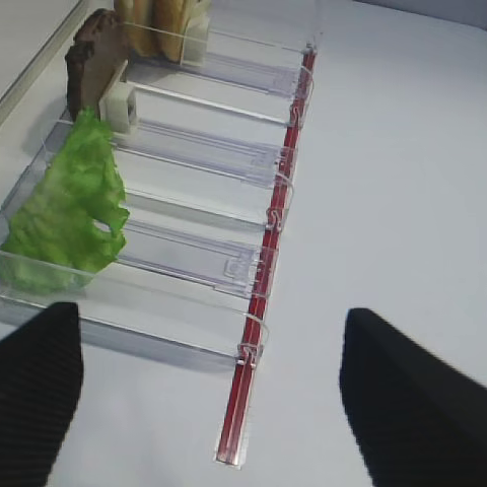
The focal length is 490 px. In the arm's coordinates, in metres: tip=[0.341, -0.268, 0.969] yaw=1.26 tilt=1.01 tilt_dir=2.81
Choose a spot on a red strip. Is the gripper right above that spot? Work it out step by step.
Red strip: pixel (257, 305)
Spot straight below the gripper: (203, 468)
Gap right in the image: about 0.034 m
Gap up in the image: about 0.097 m
Image right, in the arm's axes = (cos(yaw), sin(yaw)) = (cos(1.26), sin(1.26)) = (0.306, 0.952)
Image up, in the arm's axes = (-sin(yaw), cos(yaw)) = (-0.952, 0.306)
Move = gap right * image right + gap up * image up = 0.034 * (0.306, 0.952) + 0.097 * (-0.952, 0.306) = (-0.082, 0.062) m
Target = tip + move = (0.341, -0.268) + (-0.082, 0.062) = (0.259, -0.206) m
Distance to move = sqrt((-0.082)^2 + 0.062^2) = 0.103 m
Lined up (within 0.02 m)? 0.103 >= 0.02, so no
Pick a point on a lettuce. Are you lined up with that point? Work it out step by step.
Lettuce: pixel (69, 208)
Spot straight below the gripper: (203, 468)
Gap right in the image: about -0.078 m
Gap up in the image: about 0.122 m
Image right, in the arm's axes = (cos(yaw), sin(yaw)) = (cos(1.26), sin(1.26)) = (0.306, 0.952)
Image up, in the arm's axes = (-sin(yaw), cos(yaw)) = (-0.952, 0.306)
Move = gap right * image right + gap up * image up = -0.078 * (0.306, 0.952) + 0.122 * (-0.952, 0.306) = (-0.140, -0.037) m
Target = tip + move = (0.341, -0.268) + (-0.140, -0.037) = (0.201, -0.305) m
Distance to move = sqrt((-0.140)^2 + (-0.037)^2) = 0.145 m
Lined up (within 0.02 m)? 0.145 >= 0.02, so no
